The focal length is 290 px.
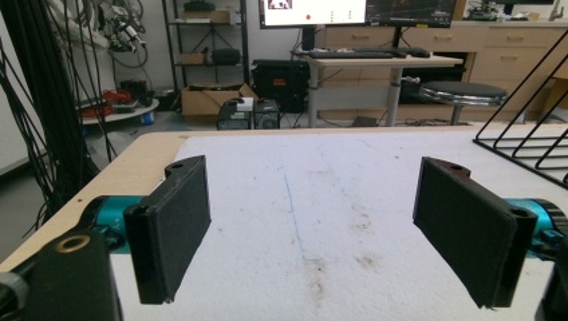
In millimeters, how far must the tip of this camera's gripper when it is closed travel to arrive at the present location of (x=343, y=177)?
210

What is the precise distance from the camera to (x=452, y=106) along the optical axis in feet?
8.421

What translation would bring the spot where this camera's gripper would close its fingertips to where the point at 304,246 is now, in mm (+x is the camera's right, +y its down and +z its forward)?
(5, 58, 102)

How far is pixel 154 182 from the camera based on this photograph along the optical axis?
1.109 ft

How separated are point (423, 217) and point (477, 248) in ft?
0.100

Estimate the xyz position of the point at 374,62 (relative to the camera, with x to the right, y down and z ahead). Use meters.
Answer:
(0.444, -0.470, 1.406)

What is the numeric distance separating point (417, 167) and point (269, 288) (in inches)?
9.27

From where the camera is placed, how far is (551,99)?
246.2 centimetres

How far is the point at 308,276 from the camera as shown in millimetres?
189

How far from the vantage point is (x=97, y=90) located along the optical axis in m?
2.322

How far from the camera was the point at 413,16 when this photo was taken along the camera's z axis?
1.691 m

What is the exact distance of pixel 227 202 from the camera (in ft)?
0.884

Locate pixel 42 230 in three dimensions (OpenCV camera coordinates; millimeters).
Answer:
(-216, 65, 259)

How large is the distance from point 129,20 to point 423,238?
9.397 ft

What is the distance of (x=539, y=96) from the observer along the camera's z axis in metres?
2.512

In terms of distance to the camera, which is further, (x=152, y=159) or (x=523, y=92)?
(x=523, y=92)

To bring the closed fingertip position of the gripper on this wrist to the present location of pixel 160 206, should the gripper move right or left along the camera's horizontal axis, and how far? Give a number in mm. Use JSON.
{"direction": "left", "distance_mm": 40}

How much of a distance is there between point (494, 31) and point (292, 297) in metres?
2.936

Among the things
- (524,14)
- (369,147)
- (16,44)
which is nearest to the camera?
(369,147)

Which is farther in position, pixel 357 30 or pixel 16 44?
pixel 357 30

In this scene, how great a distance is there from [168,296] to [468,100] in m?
1.258

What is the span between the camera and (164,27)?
9.089ft

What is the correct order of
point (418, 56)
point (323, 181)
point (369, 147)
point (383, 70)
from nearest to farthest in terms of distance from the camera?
point (323, 181)
point (369, 147)
point (418, 56)
point (383, 70)

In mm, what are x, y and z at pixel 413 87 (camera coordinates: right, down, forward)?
(1014, -555, 2249)

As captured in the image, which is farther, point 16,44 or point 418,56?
point 418,56

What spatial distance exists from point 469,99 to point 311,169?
1020 mm

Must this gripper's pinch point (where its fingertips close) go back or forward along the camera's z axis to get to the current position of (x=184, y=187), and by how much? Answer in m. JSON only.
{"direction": "back", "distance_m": 0.031}
